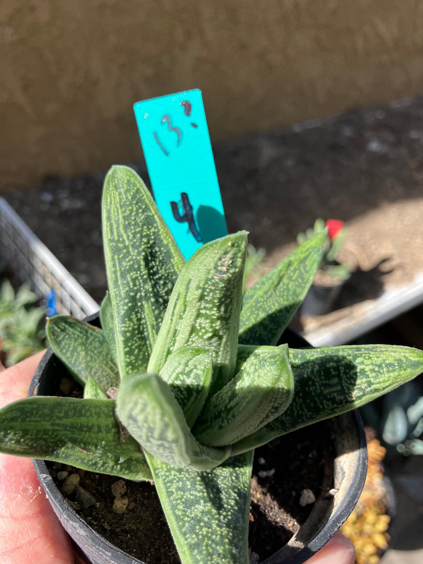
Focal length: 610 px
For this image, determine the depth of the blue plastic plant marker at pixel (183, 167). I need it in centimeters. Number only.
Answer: 16.0
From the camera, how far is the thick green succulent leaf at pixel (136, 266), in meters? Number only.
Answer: 0.144
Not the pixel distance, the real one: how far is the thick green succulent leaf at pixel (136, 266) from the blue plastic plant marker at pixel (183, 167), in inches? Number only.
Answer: 1.3
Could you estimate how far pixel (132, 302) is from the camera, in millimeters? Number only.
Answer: 144
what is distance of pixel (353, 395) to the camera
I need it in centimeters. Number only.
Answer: 13.8
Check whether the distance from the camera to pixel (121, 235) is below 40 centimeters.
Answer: yep
